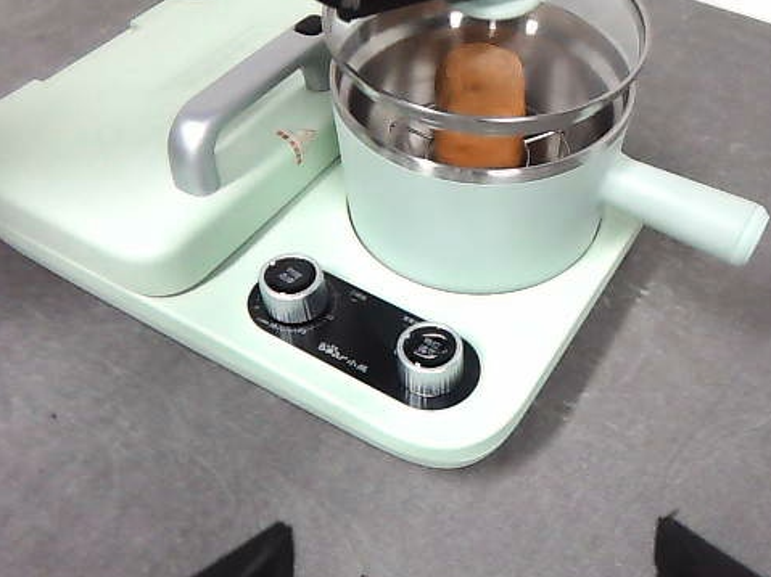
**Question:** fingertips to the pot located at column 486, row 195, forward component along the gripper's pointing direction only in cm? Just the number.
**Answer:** 24.5

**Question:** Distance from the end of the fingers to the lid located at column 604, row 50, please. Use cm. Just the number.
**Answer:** 33.9

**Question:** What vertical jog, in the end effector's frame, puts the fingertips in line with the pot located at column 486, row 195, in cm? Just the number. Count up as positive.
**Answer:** 2.5

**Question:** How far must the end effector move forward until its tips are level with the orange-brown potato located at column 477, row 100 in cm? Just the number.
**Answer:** 28.6

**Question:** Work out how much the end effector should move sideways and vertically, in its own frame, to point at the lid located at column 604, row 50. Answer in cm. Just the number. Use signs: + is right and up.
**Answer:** [7.0, 9.1]

